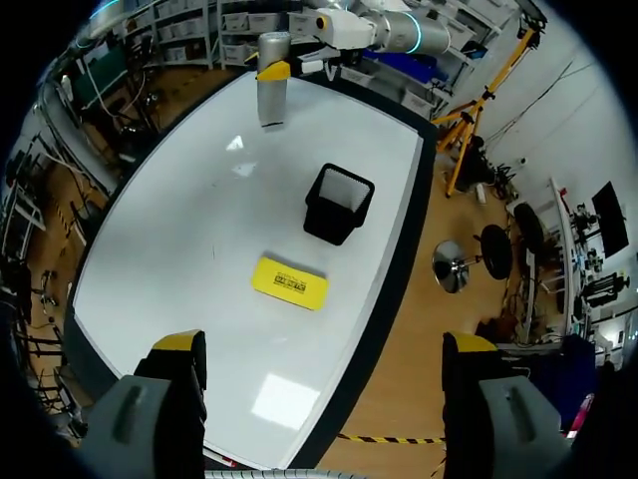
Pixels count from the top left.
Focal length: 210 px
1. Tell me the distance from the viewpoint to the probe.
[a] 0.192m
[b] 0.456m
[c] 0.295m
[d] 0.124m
c
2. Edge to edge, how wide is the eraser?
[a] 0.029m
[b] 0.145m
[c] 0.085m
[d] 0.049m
d
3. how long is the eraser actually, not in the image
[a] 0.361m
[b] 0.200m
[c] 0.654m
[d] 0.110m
d
